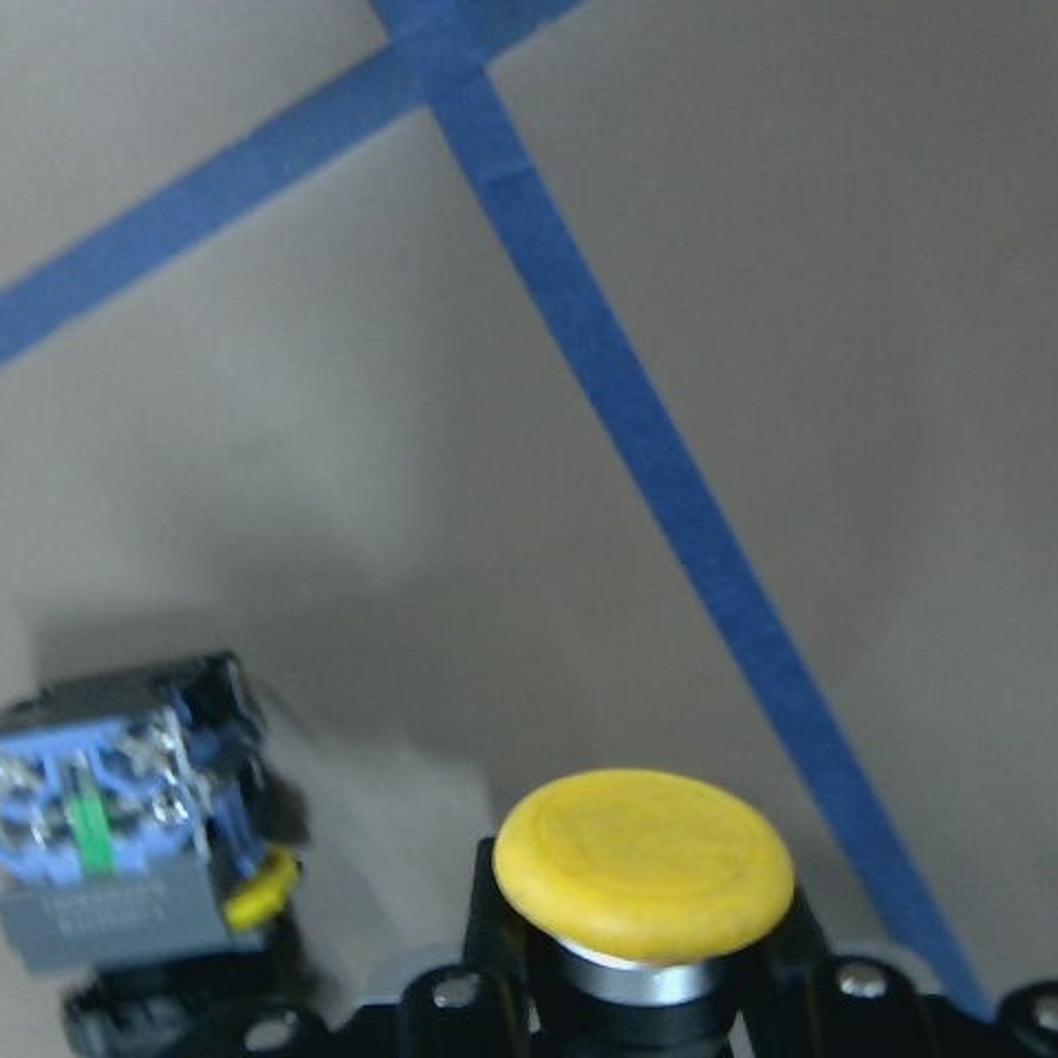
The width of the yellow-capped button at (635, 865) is 0.039 metres.
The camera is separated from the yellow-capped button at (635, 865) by 0.129 metres.
